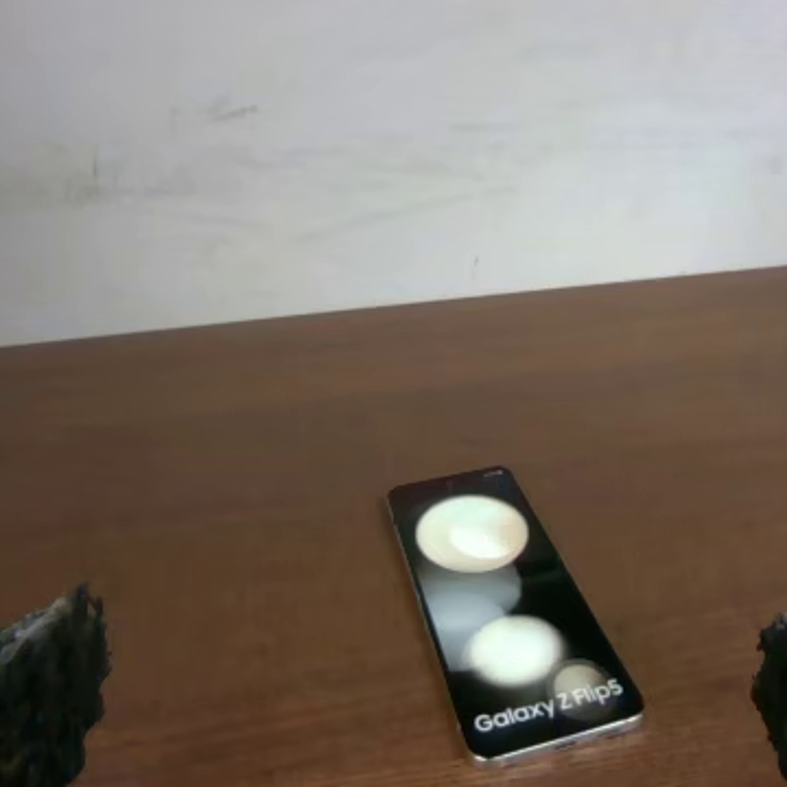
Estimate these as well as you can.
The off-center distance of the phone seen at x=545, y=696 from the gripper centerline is 39 mm right.
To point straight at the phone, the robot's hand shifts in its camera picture down.
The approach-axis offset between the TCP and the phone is 124 mm.
